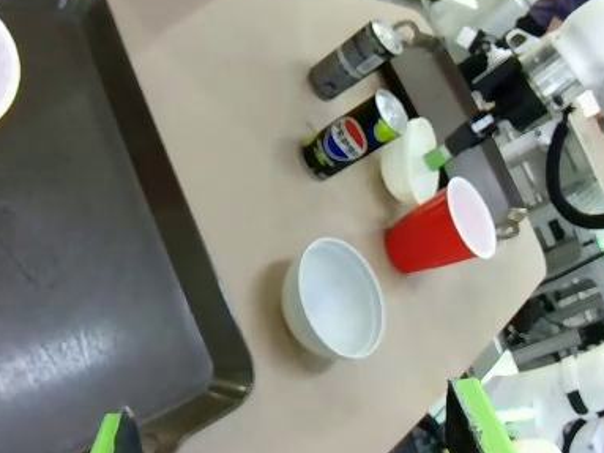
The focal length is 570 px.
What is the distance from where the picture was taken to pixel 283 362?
0.54m

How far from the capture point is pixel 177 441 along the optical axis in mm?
385

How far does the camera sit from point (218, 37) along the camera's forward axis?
638mm

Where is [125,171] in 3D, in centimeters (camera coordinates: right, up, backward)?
(-14.3, 4.4, -44.7)

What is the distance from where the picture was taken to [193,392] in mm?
432

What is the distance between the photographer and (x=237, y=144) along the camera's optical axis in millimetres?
605

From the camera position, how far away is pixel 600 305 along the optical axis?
7.446 feet

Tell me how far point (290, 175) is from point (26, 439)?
1.426 feet

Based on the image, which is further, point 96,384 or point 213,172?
point 213,172

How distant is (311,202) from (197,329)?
0.908ft

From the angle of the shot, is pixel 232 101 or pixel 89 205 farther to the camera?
pixel 232 101

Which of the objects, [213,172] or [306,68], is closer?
[213,172]

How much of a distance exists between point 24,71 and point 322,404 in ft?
1.39

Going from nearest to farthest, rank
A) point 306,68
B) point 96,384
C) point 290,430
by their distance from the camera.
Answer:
point 96,384
point 290,430
point 306,68

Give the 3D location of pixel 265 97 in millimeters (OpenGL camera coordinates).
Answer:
(-43, 157, -683)

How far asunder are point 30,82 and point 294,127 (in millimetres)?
365

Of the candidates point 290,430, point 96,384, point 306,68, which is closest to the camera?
point 96,384

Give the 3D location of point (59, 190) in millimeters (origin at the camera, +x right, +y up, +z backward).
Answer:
(-177, 25, -393)

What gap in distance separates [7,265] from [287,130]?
417mm

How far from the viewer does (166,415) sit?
1.326ft

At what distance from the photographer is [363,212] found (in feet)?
2.56

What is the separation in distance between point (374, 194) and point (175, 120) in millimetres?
364

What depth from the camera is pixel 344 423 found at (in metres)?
0.58
